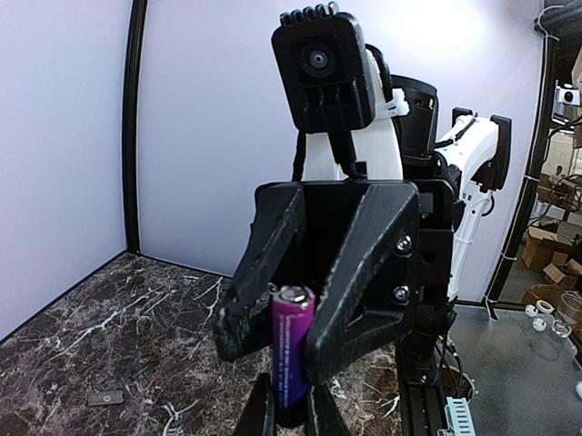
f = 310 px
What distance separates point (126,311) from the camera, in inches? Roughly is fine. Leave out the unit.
22
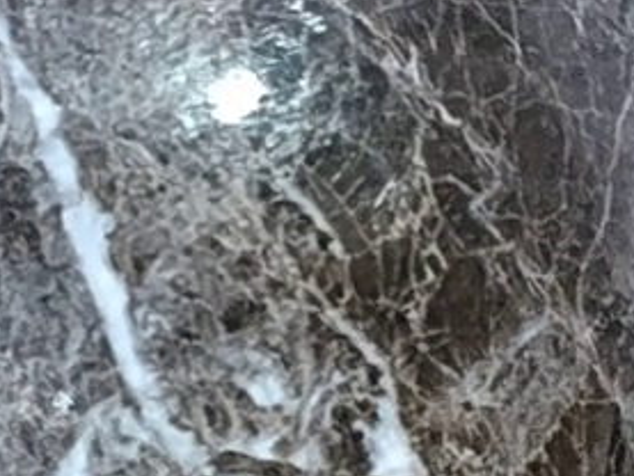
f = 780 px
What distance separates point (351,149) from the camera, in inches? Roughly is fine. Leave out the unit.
4
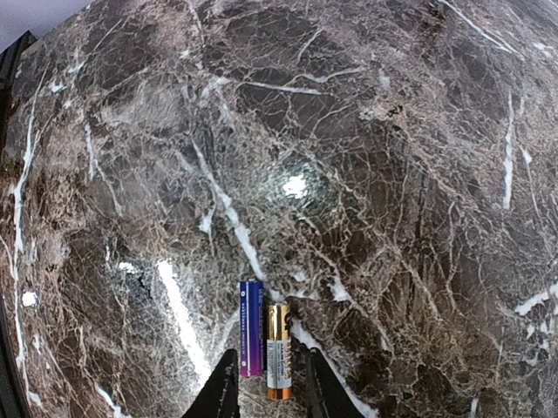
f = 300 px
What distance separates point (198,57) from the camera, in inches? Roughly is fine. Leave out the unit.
7
